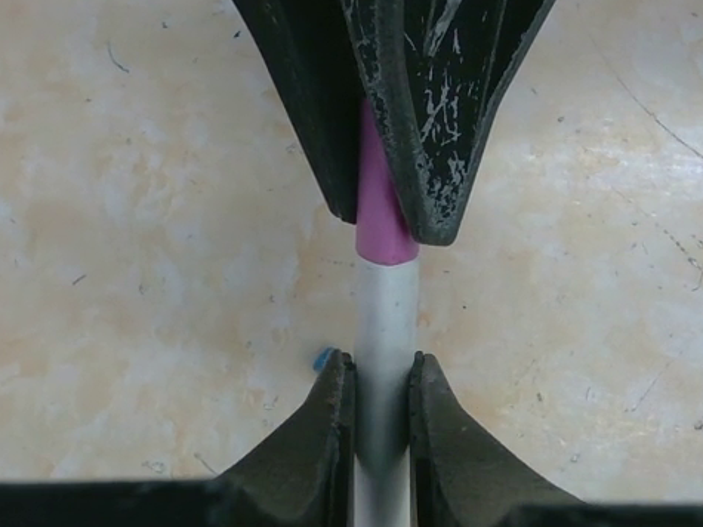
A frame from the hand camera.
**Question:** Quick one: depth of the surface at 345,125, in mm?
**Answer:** 118 millimeters.

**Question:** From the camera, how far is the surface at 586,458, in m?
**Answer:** Around 0.253 meters.

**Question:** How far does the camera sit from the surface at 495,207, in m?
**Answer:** The depth is 0.270 meters.

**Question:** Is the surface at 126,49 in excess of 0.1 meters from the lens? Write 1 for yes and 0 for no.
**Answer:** 1

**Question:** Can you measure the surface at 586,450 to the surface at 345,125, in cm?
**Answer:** Looks like 19.5 centimeters.

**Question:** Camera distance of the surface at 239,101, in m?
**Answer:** 0.294 meters.

